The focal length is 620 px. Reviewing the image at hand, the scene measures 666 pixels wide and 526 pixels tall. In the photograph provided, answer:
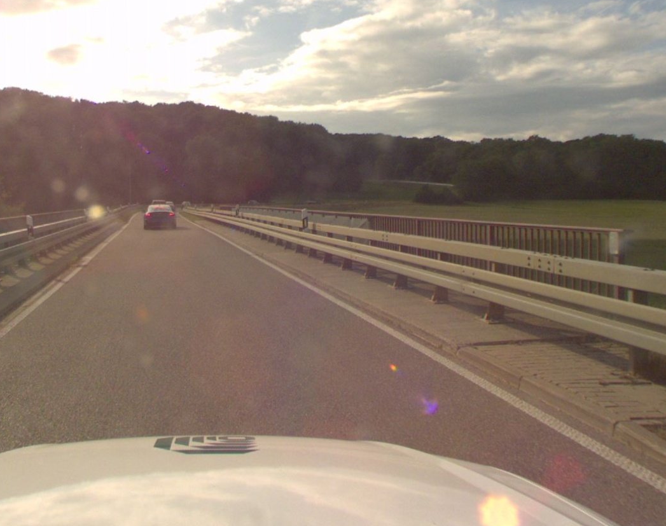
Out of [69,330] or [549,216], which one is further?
[549,216]

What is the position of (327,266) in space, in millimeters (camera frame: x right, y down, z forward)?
(-181, 68, 12065)

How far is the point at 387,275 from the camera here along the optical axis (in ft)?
35.2

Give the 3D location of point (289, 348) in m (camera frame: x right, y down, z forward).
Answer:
(-0.45, 0.82, 6.12)

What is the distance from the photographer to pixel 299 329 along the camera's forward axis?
7.02 meters

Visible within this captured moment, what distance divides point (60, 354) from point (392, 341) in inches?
130

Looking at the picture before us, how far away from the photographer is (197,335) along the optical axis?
21.7 feet

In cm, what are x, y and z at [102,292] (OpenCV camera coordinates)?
(-362, 51, 929)

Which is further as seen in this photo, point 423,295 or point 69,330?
point 423,295

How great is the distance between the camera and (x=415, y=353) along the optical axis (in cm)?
605

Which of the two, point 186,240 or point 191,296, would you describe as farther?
point 186,240

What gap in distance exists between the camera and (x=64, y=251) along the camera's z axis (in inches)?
608

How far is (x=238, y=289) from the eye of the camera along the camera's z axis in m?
9.93

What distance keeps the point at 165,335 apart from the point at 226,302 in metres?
2.01

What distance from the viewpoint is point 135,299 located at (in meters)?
8.72

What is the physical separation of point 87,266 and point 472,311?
29.5 feet

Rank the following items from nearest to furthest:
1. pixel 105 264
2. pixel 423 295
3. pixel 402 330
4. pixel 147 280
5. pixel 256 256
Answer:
pixel 402 330, pixel 423 295, pixel 147 280, pixel 105 264, pixel 256 256

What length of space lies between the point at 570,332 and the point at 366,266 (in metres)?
5.12

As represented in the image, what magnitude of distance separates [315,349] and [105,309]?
11.0 ft

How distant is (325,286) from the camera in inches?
400

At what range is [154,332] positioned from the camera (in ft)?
21.8

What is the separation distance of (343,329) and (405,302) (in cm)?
134

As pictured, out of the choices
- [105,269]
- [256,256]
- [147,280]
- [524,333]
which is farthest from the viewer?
[256,256]
